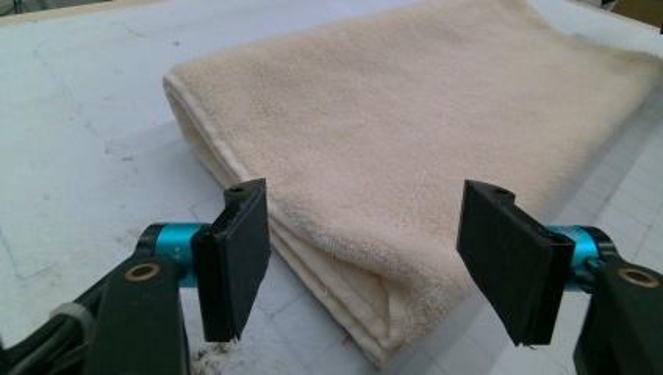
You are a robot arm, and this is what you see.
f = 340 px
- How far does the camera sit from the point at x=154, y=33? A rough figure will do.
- 30 centimeters
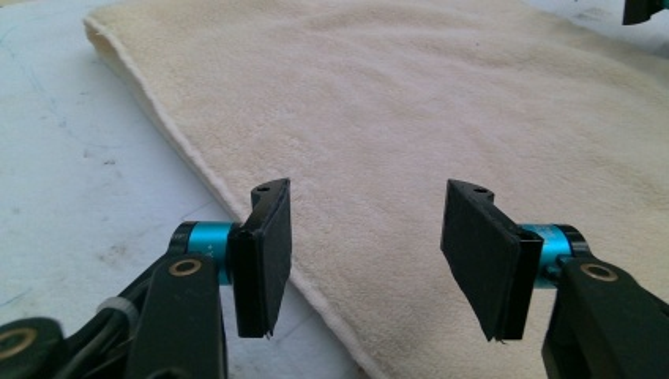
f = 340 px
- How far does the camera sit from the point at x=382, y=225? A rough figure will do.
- 16 centimeters
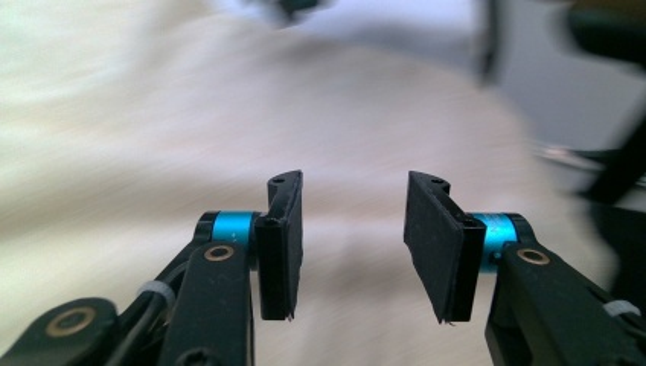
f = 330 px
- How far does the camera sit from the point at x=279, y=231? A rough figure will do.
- 7 centimeters
